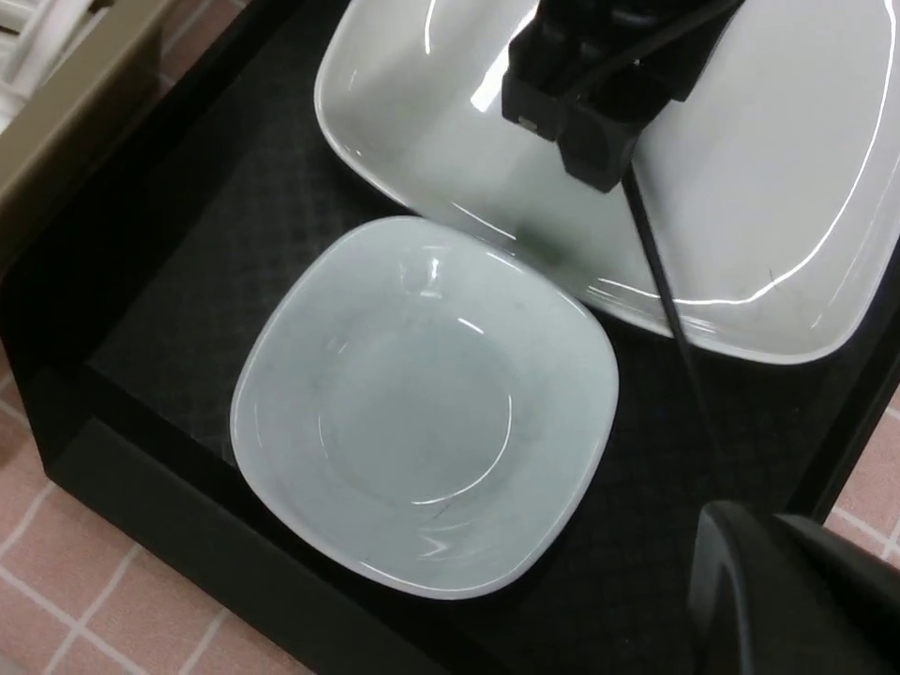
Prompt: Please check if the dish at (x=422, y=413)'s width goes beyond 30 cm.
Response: no

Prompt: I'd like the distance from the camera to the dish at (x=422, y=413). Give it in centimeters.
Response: 33 cm

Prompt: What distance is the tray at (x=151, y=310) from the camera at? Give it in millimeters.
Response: 332 mm

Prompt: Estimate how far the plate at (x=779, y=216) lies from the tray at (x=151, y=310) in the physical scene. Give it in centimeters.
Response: 26 cm

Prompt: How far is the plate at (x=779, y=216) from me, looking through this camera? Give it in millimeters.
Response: 356 mm

